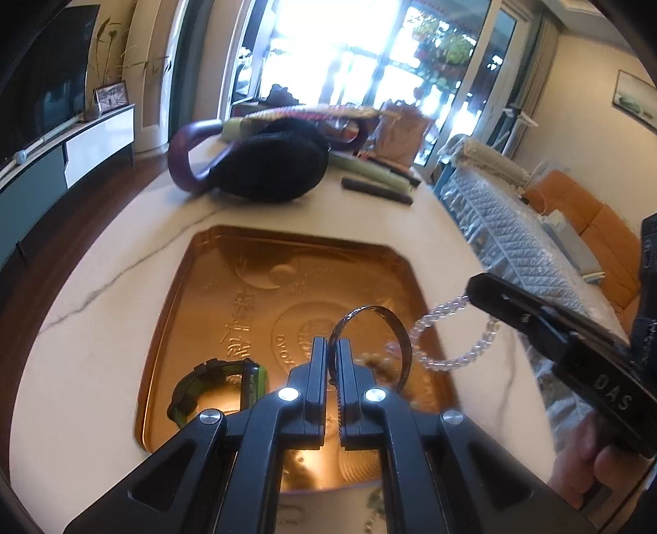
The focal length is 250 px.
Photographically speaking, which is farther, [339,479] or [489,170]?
[489,170]

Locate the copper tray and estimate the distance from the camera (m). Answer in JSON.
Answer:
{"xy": [192, 288], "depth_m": 0.216}

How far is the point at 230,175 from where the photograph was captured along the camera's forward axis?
0.277 metres

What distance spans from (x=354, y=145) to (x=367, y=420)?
1.863ft

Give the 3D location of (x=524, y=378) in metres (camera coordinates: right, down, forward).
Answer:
(0.261, 0.134, 0.243)

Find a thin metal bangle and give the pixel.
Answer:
[400,328]

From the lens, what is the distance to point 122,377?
13.7cm

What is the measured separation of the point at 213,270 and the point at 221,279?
0.015m

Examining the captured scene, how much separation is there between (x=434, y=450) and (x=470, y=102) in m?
2.649

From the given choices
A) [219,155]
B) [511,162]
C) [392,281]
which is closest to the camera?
[392,281]

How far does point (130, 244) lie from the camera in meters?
0.226

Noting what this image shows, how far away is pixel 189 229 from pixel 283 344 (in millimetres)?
188

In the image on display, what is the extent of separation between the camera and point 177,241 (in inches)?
9.88

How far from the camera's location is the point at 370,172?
20.29 inches

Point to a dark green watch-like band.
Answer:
[217,385]

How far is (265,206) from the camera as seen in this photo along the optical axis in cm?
34.2

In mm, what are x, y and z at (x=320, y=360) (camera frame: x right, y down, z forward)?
(-4, 35, 103)

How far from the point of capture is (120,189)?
917 mm

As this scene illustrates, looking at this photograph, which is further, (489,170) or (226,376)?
(489,170)

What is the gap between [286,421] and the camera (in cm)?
7.1
